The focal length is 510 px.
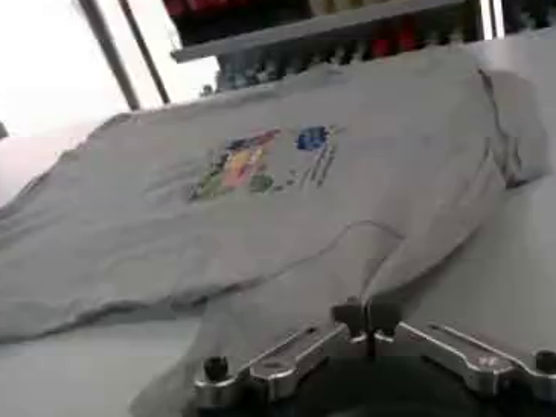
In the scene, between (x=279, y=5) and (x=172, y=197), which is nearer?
(x=172, y=197)

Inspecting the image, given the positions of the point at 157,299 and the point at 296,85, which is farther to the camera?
the point at 296,85

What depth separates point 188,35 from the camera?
1.58 metres

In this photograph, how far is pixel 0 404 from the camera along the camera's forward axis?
33.8 centimetres

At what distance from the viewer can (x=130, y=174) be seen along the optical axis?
60.1 cm

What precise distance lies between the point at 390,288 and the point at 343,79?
0.42 m

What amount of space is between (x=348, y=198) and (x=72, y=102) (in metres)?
2.55

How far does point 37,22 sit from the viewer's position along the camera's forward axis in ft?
8.10

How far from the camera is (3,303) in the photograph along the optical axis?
0.43 meters

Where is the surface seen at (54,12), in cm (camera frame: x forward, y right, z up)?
(241.4, -98.9, 87.6)

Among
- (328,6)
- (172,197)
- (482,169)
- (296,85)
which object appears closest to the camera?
(482,169)

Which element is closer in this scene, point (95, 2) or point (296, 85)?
point (296, 85)

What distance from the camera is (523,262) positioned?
11.09 inches

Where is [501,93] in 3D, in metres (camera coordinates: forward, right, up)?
(0.459, 0.215, 0.111)

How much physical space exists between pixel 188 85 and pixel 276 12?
3.259 ft

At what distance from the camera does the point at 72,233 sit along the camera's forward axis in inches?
20.05

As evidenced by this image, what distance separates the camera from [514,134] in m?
0.40

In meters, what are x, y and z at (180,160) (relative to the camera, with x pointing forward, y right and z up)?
(0.592, -0.107, 0.054)

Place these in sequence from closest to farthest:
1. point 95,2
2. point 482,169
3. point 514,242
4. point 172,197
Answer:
point 514,242 → point 482,169 → point 172,197 → point 95,2

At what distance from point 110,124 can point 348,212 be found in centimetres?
54.2

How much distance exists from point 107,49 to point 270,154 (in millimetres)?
2084

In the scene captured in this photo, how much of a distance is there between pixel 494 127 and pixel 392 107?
0.13 m

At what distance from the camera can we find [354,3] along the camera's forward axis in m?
1.37
